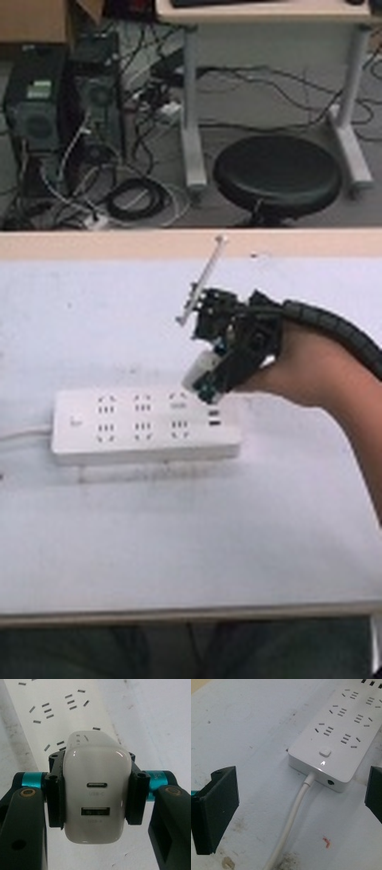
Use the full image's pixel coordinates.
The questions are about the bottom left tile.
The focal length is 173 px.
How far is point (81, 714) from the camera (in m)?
0.174
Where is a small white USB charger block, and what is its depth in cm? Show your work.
Position in the image: (96, 794)
Edges: (66, 784), (126, 791)
Apparent size = √((126 − 66)² + (791 − 784)²) = 60 px
Actual size ≈ 3.3 cm
Depth = focal length × actual size ÷ apparent size = 173 × 3.3 ÷ 60 = 9.5 cm
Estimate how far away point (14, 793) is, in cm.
7.7
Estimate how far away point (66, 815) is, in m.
0.097
